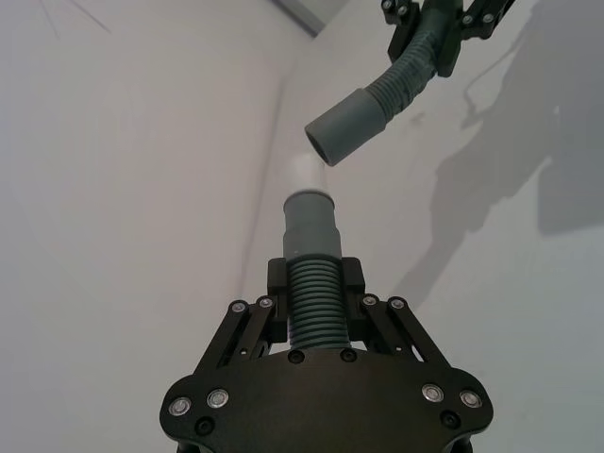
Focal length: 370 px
the surface at [499, 395] to the surface at [462, 351] dist: 3.0 centimetres
the surface at [462, 351] depth from viewpoint: 20.9 centimetres
camera depth of the surface at [282, 332]: 13.7 centimetres
